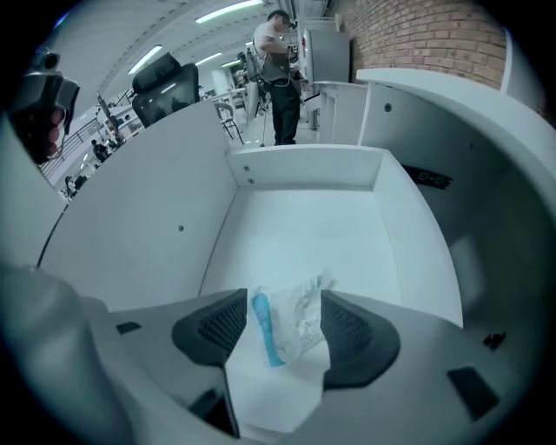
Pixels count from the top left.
Which object lies further away from the lens, pixel [266, 259] or pixel [249, 156]? Reply in plain English.

It would be pixel [249, 156].

How much distance lies between pixel [208, 120] and the open white drawer near [303, 226], point to point, in centimetres? Reply in plain English.

~23.1 cm

For this image, determine the depth of pixel [208, 120]. In centimetres, please. Reply in plain English.

The camera is 16.5 cm from pixel [208, 120].

Need depth of pixel [294, 204] from the camera. In centimetres, please. Reply in plain English.

Roughly 22.9 cm from the viewpoint.

